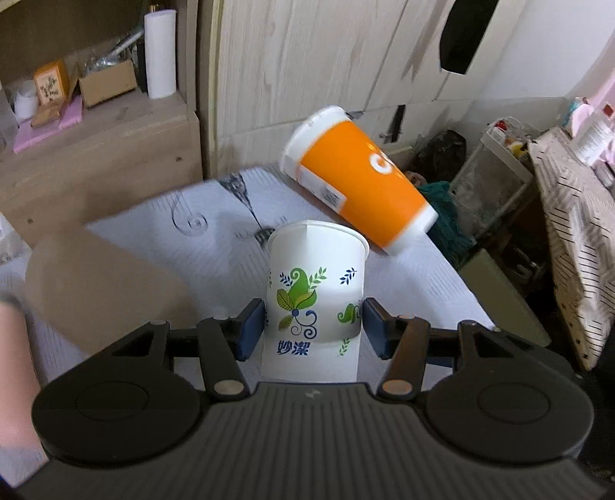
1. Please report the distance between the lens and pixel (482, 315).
about 10.2 inches
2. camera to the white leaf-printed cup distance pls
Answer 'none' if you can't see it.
about 5.2 inches
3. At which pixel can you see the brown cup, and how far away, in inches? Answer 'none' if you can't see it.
(100, 285), 4.7 inches
